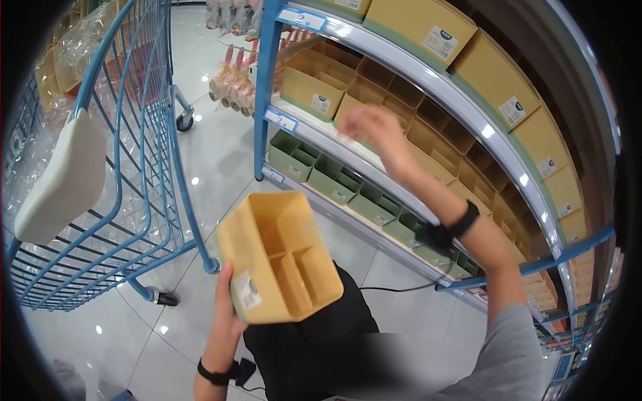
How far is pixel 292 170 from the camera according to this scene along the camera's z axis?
2.281ft

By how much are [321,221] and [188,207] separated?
514 millimetres

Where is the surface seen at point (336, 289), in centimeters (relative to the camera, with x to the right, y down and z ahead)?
(2.9, 11.9, 26.2)

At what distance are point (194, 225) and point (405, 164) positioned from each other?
1.680ft

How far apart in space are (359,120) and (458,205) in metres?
0.179

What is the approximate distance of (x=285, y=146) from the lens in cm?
67.1

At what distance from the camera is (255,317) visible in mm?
226

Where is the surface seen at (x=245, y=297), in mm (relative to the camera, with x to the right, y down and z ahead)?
(-91, 125, 238)

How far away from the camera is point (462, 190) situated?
1.299ft

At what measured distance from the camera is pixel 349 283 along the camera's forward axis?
16.43 inches

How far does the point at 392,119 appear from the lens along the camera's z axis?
0.843 ft

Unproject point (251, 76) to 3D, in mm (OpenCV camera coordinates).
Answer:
(-156, -302, 414)

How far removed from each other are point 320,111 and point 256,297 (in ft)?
1.397

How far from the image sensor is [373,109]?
0.902 ft

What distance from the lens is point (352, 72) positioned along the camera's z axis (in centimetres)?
44.9

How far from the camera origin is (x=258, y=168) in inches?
29.19

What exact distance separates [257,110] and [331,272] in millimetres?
431

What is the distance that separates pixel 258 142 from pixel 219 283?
1.542ft
